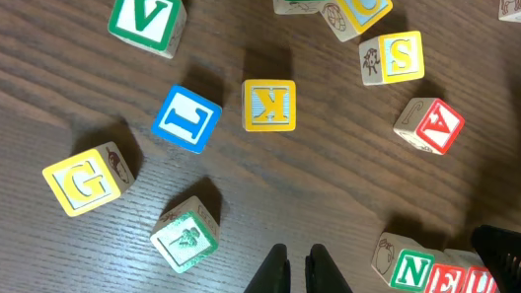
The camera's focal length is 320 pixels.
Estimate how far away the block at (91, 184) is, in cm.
17.1
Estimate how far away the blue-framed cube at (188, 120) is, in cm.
16.8
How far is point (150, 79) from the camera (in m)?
0.199
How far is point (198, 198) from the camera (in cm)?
21.6
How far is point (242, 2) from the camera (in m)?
0.205
